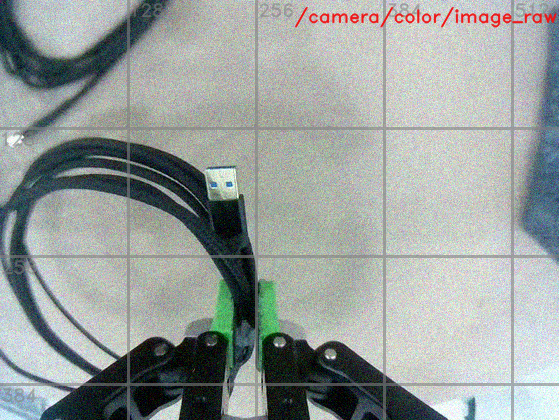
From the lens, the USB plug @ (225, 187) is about 4.7 inches away.
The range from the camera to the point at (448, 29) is 6.1 inches.
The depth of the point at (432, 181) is 7.9 inches.
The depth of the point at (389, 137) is 7.3 inches.
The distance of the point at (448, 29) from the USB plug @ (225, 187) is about 6.7 inches.
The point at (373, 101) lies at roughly 6.9 inches from the camera.
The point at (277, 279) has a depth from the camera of 9.0 inches.
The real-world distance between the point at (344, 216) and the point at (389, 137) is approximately 2.3 inches.
